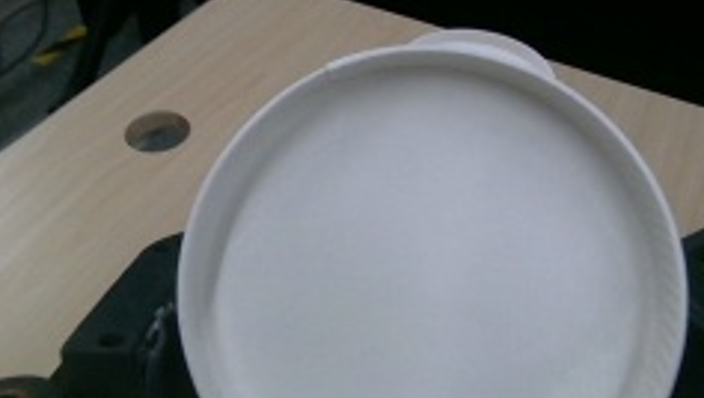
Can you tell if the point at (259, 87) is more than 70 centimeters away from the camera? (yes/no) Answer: No
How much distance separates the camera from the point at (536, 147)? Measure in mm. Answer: The point at (536, 147) sits about 78 millimeters away.
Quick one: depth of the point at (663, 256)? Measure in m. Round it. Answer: Estimated at 0.08 meters.
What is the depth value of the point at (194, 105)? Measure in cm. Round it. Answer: Roughly 52 centimeters from the viewpoint.
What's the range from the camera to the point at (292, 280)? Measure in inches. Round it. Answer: The depth is 3 inches.
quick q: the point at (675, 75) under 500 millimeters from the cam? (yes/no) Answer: No
